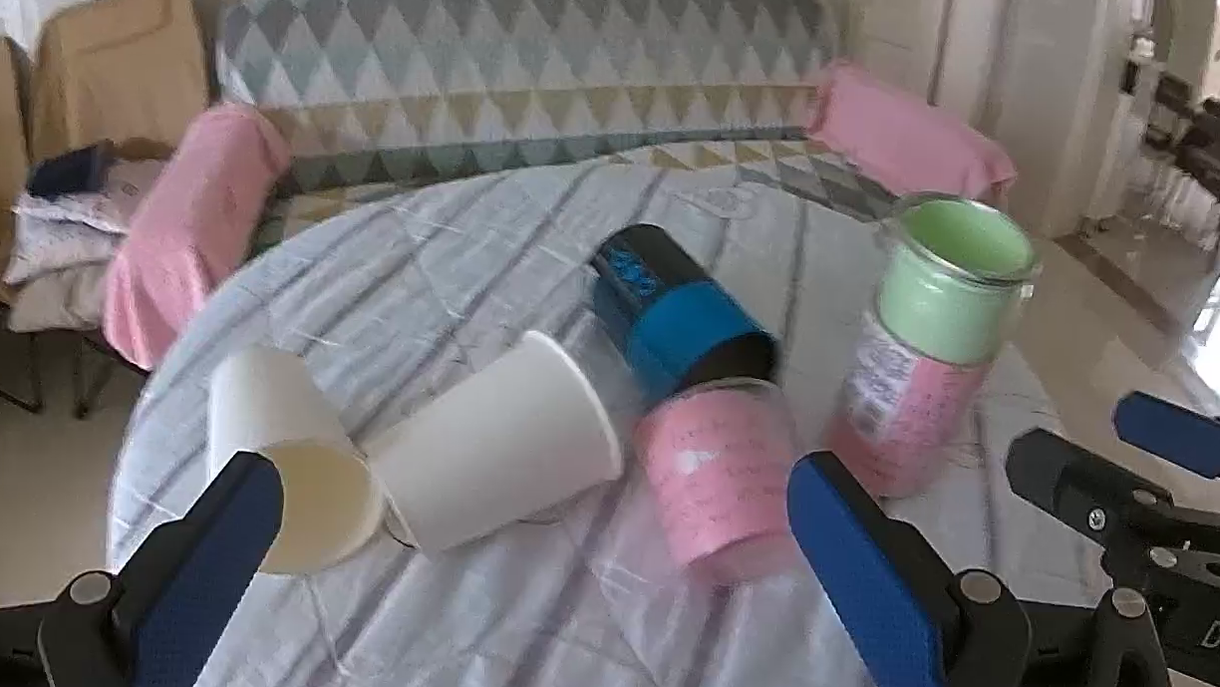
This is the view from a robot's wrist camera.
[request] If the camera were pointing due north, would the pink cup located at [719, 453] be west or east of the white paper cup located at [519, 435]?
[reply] east
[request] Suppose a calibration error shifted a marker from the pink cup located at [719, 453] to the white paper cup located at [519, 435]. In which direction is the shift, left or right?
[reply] left
